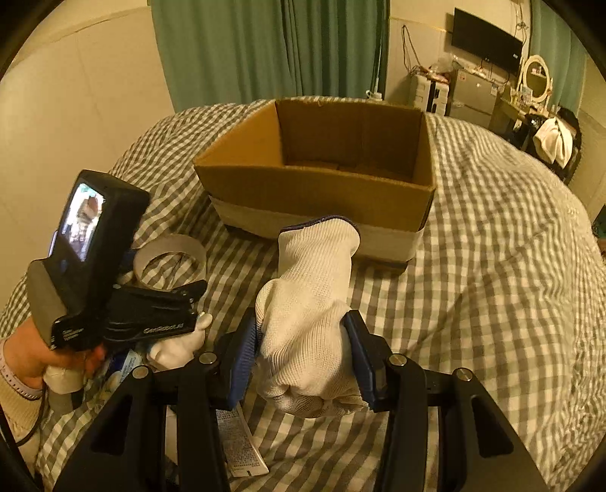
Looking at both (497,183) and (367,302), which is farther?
(497,183)

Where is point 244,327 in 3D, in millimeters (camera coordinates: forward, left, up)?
(94, 25, -31)

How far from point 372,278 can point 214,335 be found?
16.4 centimetres

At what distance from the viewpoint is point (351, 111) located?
0.27m

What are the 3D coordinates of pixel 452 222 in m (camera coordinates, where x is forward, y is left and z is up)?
(0.243, -0.184, 0.039)

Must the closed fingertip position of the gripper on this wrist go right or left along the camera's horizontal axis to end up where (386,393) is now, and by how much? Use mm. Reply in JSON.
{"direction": "right", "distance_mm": 26}

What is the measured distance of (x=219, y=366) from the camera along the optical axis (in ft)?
0.23

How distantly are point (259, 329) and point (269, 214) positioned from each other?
13.2 cm

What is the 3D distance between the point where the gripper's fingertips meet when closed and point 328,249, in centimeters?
4.3

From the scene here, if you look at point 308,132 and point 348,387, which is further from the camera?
point 308,132

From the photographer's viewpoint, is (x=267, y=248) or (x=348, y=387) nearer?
(x=348, y=387)

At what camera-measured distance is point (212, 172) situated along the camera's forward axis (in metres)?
0.20

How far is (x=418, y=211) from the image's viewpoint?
153 mm

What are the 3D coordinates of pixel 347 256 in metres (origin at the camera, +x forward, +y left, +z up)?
(0.146, -0.028, -0.001)

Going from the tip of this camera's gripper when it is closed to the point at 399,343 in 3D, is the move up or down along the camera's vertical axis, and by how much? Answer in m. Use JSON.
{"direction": "down", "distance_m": 0.045}

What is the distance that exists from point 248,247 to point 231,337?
192 mm

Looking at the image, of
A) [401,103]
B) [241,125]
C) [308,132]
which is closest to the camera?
[241,125]

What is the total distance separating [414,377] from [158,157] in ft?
1.49

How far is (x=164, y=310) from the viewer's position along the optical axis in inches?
5.99

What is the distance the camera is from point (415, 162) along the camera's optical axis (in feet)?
0.92

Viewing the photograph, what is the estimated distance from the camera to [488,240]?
0.21 m

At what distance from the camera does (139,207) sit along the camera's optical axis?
0.372 feet

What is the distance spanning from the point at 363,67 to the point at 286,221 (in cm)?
225.8

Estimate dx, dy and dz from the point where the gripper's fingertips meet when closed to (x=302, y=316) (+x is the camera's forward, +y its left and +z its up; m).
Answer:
(-0.020, 0.001, 0.007)

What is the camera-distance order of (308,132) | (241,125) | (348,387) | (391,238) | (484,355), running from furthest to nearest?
(308,132) > (241,125) > (391,238) > (484,355) > (348,387)

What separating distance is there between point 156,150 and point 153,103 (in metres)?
0.50

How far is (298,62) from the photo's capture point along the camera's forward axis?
64.91 inches
